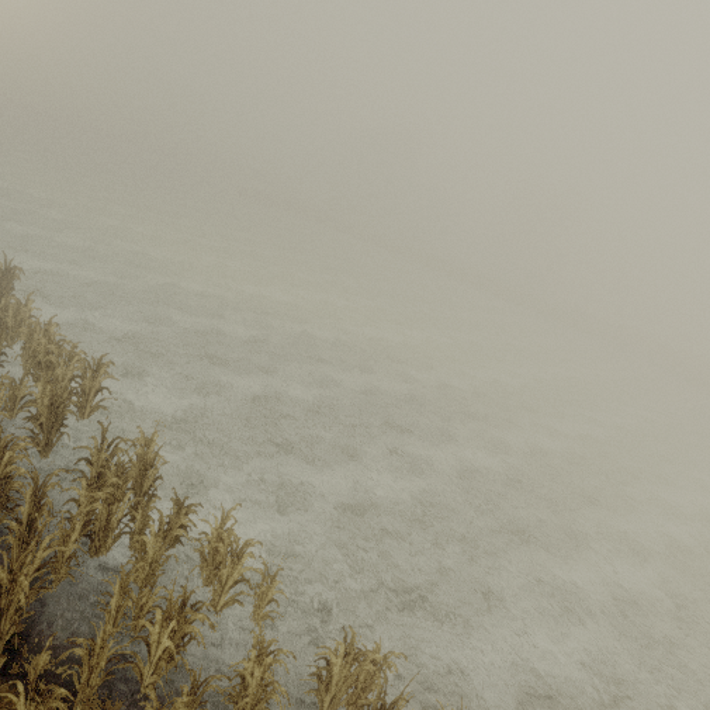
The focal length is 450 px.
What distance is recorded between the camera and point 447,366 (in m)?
25.7

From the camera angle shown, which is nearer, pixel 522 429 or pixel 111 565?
pixel 111 565

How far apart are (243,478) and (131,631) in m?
4.43

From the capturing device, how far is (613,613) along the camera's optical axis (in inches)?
473

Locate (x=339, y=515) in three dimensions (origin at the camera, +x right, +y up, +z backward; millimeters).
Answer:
(-419, -3940, -11434)

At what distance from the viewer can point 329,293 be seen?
3256 cm

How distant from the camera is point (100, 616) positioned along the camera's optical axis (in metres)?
7.15

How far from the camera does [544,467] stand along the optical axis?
715 inches

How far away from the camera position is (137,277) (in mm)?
21230

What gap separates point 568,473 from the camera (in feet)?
60.7

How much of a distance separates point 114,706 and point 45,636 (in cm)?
147

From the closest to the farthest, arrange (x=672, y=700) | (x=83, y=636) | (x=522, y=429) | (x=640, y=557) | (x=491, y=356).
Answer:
(x=83, y=636)
(x=672, y=700)
(x=640, y=557)
(x=522, y=429)
(x=491, y=356)

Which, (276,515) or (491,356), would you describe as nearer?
(276,515)

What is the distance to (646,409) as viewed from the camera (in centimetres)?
3219

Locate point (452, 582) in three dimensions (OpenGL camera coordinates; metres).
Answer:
(2.19, -5.19, -10.85)

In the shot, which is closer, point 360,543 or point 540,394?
point 360,543

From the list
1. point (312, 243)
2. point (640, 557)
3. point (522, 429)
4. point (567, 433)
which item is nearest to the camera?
point (640, 557)

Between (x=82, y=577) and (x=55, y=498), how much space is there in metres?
1.95

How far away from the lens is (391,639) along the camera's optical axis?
29.3 ft

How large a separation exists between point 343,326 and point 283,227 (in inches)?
1319
